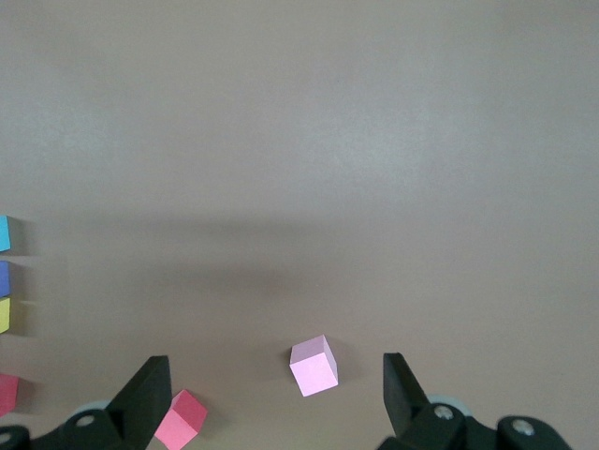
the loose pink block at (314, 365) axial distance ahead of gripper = 0.38 m
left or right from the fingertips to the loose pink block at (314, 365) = right
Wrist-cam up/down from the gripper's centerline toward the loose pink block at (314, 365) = down
